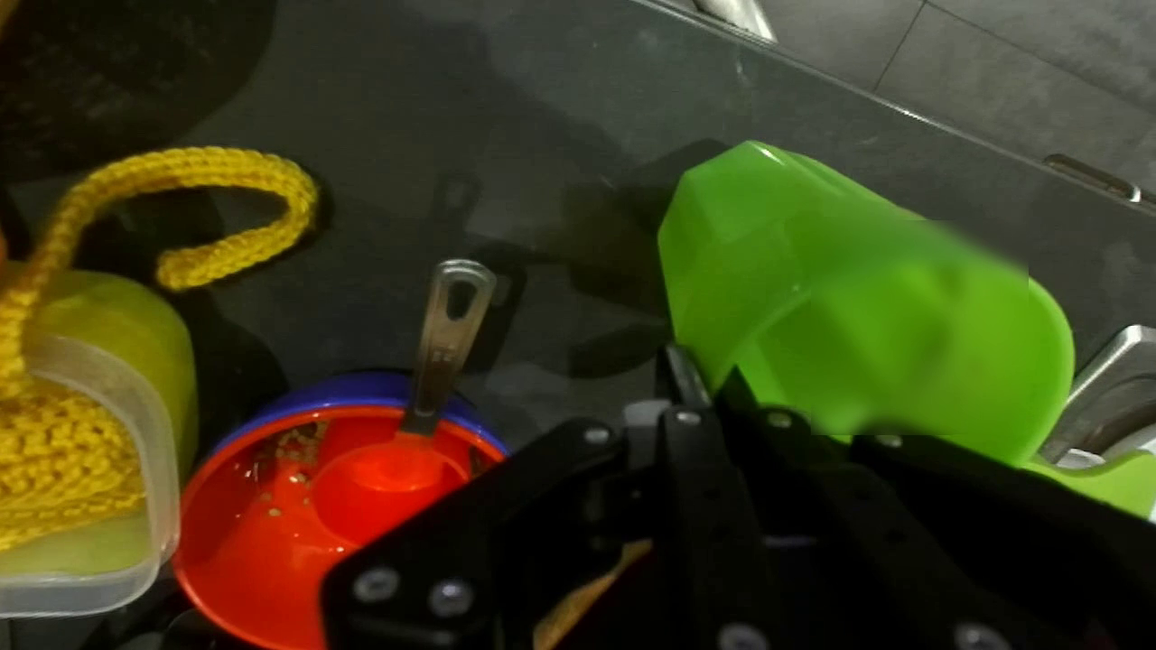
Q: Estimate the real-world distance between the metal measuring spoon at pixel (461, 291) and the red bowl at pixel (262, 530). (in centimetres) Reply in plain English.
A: Best guess: 16.6 cm.
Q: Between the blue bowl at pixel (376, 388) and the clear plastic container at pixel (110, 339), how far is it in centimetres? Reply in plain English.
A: Close to 8.3 cm.
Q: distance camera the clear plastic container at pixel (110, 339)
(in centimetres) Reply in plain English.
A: Somewhere near 20.2 cm.
